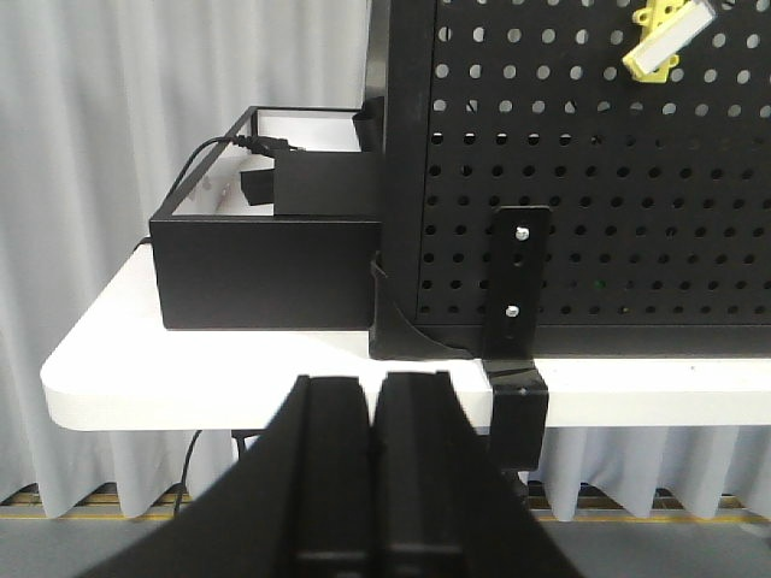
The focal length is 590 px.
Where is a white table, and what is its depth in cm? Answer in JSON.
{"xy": [181, 361], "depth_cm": 34.3}
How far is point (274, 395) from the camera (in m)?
0.325
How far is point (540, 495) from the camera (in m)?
1.359
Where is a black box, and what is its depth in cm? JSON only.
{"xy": [271, 258], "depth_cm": 35.2}
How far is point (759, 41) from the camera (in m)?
0.285
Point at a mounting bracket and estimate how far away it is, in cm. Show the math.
Pixel: (519, 289)
Opposite edges: (514, 470), (516, 207)
Apparent size = sqrt((516 - 514)^2 + (470 - 207)^2) = 263 px
True size ≈ 14.8 cm
Depth = focal length * true size / apparent size = 590 * 14.8 / 263 = 33.2 cm
